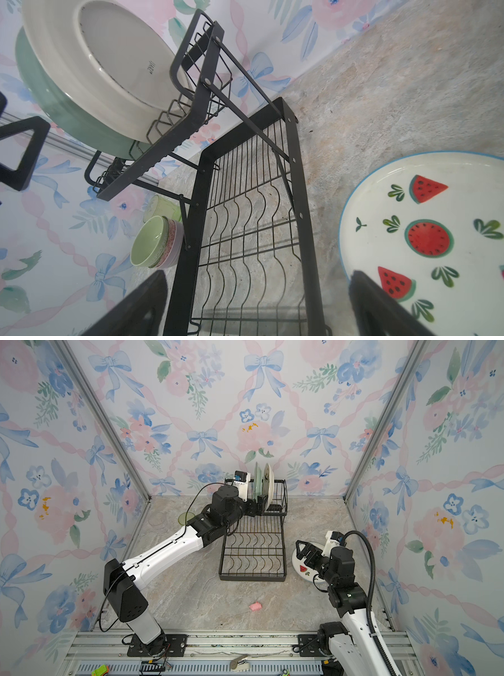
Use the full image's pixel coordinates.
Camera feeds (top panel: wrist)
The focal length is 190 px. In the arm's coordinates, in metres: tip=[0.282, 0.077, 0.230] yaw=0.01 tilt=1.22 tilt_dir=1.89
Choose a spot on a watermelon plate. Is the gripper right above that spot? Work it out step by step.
Watermelon plate: pixel (444, 222)
Where the gripper would land: (370, 304)
Gap right in the image ≈ 0.101 m
Gap up in the image ≈ 0.068 m
Image right, in the arm's axes = (cos(yaw), sin(yaw)) = (cos(0.01), sin(0.01)) = (1.000, 0.010)
Image up, in the arm's axes = (-sin(yaw), cos(yaw)) = (-0.010, 1.000)
Move = gap right × image right + gap up × image up = 0.101 × (1.000, 0.010) + 0.068 × (-0.010, 1.000) = (0.100, 0.069) m
Goal = tip + move = (0.282, 0.077) + (0.100, 0.069) = (0.382, 0.146) m
Length of the move = √(0.100² + 0.069²) = 0.121 m
Lined up (within 0.02 m)? 0.121 ≥ 0.02, so no
